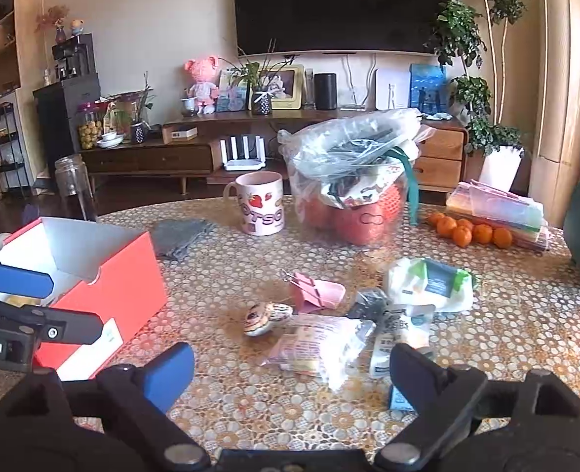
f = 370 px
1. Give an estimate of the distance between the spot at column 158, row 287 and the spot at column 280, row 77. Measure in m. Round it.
1.8
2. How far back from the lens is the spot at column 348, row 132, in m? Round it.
0.6
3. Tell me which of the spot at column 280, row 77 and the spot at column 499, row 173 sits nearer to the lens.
spot at column 499, row 173
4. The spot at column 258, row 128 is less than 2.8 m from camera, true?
yes
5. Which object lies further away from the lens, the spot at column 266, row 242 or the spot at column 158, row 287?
spot at column 266, row 242
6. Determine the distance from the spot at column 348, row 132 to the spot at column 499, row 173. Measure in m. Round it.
1.4
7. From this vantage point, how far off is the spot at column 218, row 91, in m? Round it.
2.1
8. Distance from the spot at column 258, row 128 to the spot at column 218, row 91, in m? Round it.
0.4
